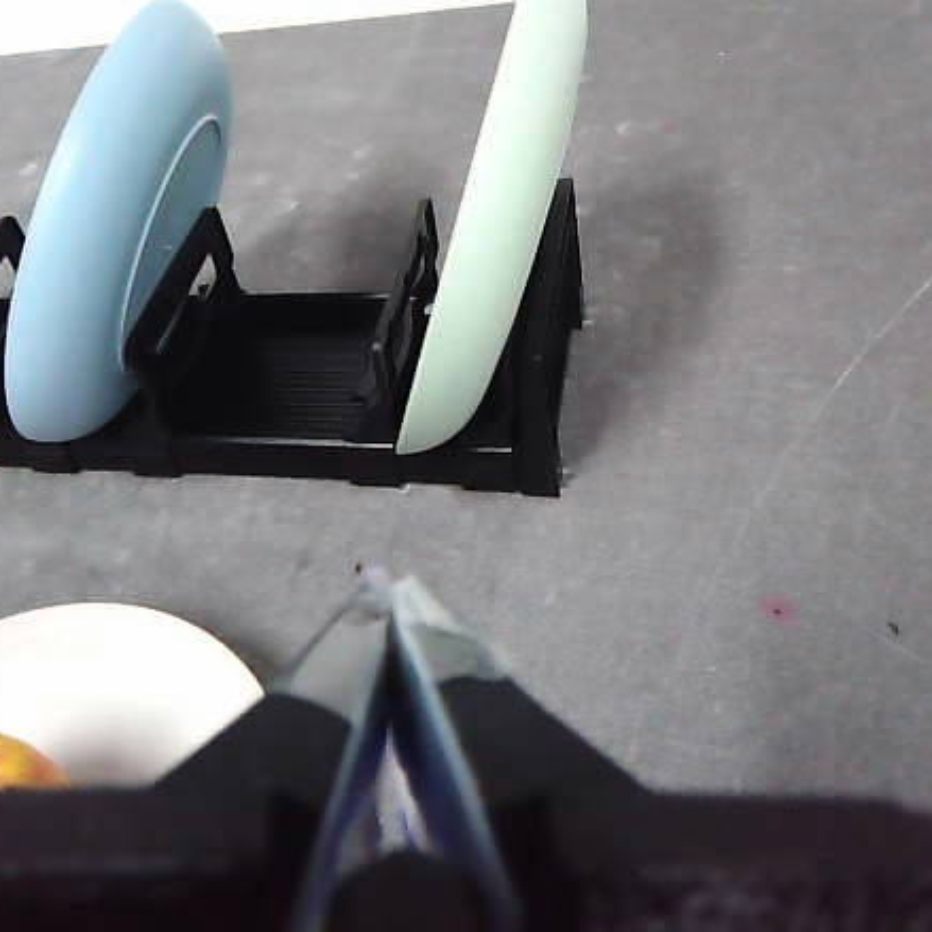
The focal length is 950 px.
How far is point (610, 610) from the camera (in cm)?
35.7
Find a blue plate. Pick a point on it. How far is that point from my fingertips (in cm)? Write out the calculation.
Where the fingertips would meet: at (391, 604), depth ≈ 13.4 cm
Blue plate: at (136, 166), depth ≈ 34.2 cm
Forward = object depth − fingertip depth = 34.2 − 13.4 = 20.8 cm
Right of the fingertips ≈ -9.1 cm
Down from the fingertips ≈ -11.6 cm
Distance = √(forward² + right² + down²) = √(20.8² + (-9.1)² + (-11.6)²) = 25.5 cm
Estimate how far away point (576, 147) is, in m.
0.578
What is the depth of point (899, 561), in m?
0.346
